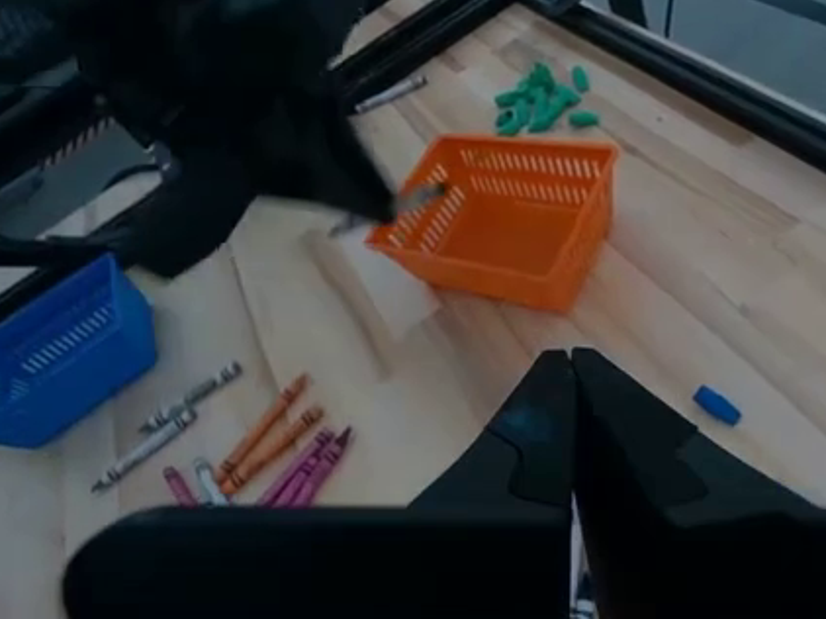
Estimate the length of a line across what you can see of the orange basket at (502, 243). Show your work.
Real size ≈ 11.5 cm
Opposite edges: (474, 292), (508, 139)
Size in pixels = sqrt((508 - 474)^2 + (292 - 139)^2) = 157 px
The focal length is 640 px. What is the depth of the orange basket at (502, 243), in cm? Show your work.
Distance from the camera = focal length * real size / size in pixels = 640 * 11.5 / 157 = 46.9 cm
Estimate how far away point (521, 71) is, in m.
0.608
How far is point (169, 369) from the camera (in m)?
0.527
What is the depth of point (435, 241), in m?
0.491
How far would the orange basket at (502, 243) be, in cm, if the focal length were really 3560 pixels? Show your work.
Distance from the camera = focal length * real size / size in pixels = 3560 * 11.5 / 157 = 260.8 cm
